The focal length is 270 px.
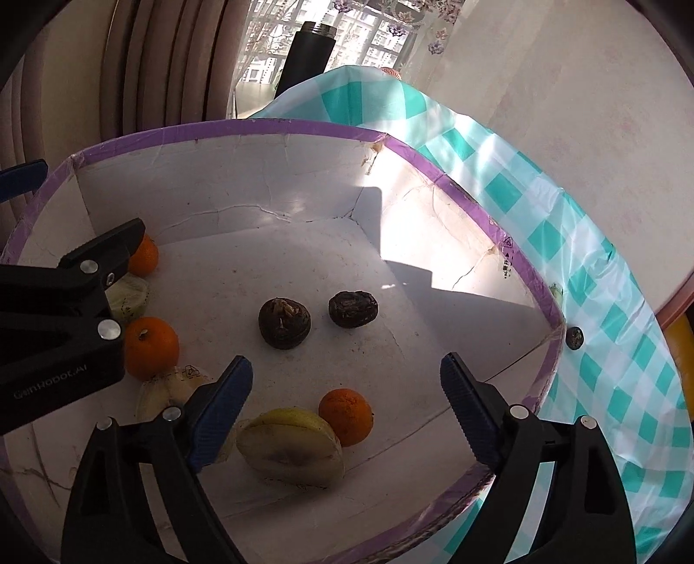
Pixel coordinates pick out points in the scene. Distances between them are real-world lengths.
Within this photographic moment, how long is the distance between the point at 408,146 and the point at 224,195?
0.180 metres

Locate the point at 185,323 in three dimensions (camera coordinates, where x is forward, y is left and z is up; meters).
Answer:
(0.180, 0.127, -0.028)

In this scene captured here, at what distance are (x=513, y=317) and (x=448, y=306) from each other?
0.215 feet

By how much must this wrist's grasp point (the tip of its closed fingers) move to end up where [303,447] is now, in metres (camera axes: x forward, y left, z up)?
(-0.021, 0.023, -0.038)

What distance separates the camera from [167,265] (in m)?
0.203

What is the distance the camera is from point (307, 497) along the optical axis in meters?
0.126

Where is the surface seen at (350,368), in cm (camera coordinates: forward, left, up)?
(20.3, -0.1, -6.2)

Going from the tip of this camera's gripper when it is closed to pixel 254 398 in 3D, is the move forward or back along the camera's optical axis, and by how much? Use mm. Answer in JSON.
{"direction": "forward", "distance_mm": 36}

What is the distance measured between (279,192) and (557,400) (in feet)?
1.370

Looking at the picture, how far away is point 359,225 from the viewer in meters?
0.312

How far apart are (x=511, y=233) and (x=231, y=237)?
41.2cm

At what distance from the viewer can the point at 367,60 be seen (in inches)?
33.48

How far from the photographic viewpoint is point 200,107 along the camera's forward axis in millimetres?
488

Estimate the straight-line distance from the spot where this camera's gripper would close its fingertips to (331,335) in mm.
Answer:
89

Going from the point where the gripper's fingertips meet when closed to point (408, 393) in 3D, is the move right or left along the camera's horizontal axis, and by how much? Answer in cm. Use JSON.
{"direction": "right", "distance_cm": 4.7}

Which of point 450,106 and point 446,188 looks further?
point 450,106

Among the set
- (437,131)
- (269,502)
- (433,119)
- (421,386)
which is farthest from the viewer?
(437,131)

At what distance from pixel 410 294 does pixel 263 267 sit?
0.146m

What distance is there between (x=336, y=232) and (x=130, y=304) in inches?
8.71

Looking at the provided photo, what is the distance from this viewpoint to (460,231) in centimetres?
21.4

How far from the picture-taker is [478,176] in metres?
0.386

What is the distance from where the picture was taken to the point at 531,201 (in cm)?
36.7

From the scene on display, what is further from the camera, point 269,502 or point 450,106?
point 450,106

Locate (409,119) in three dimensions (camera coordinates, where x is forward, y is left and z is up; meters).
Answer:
(0.283, -0.076, 0.213)

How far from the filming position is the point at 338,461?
11.4cm

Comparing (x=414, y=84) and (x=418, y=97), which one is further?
(x=414, y=84)

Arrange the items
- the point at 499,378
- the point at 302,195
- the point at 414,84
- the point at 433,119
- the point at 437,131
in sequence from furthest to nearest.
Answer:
the point at 414,84, the point at 437,131, the point at 433,119, the point at 302,195, the point at 499,378
